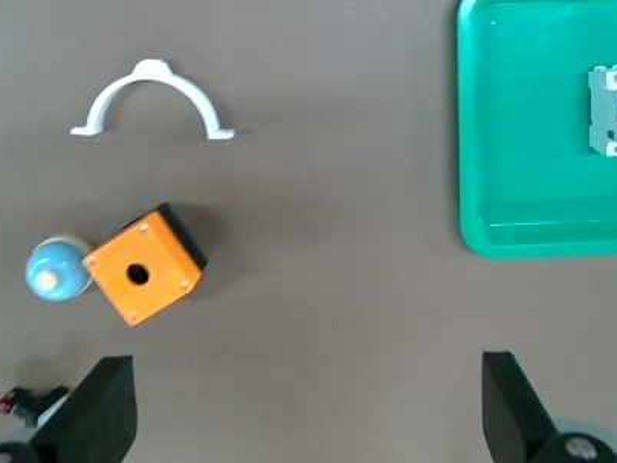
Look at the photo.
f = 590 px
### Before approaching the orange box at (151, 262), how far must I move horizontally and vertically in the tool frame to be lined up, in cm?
16.2 centimeters left / 8.5 centimeters down

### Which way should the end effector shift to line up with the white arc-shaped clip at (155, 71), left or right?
Left

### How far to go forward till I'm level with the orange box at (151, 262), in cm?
36.4 centimeters

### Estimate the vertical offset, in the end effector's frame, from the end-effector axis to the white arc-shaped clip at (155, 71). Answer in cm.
8.7 centimeters up

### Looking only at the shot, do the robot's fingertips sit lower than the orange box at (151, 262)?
Yes

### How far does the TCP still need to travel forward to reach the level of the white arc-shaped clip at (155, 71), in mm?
400 millimeters

